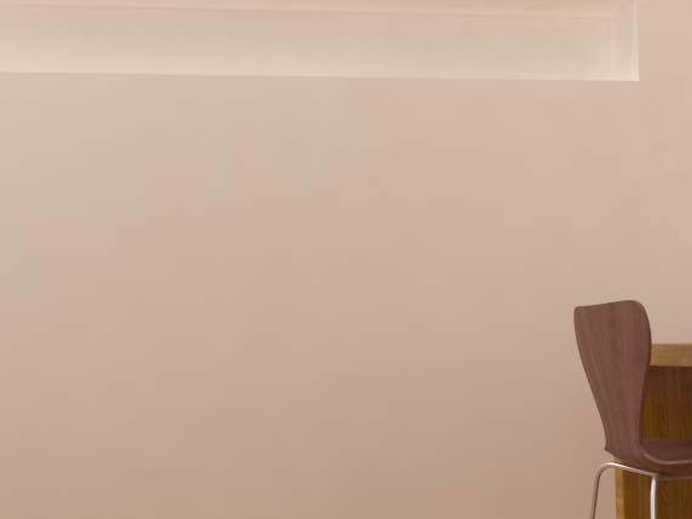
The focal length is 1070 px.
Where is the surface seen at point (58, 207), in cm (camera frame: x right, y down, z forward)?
(-78, -14, 292)

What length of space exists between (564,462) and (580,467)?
0.16ft

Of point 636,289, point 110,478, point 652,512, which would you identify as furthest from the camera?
point 636,289

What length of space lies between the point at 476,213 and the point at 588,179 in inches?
13.9

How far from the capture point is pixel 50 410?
2.87 meters

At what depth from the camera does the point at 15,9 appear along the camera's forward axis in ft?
10.4

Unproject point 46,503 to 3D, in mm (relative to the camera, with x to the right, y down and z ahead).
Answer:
(-793, 648, 2851)

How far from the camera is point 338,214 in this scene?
3.01 metres

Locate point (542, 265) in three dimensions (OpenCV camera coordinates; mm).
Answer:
(565, 17, 3071)

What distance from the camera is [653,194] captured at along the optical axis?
3131mm

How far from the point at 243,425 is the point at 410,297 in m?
0.58

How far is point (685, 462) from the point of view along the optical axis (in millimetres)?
1942

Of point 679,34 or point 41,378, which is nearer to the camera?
point 41,378

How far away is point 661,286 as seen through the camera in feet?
10.2

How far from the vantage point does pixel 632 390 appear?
2014mm

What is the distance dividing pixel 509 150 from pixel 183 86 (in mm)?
943

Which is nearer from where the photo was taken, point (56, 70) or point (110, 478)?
point (110, 478)

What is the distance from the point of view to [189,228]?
2.96 metres

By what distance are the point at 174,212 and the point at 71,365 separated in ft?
1.63

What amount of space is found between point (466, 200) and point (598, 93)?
51 centimetres

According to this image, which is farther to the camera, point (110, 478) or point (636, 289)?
point (636, 289)

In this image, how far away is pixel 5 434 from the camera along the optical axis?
2854mm

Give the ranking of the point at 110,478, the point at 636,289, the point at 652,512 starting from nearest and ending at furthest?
the point at 652,512
the point at 110,478
the point at 636,289
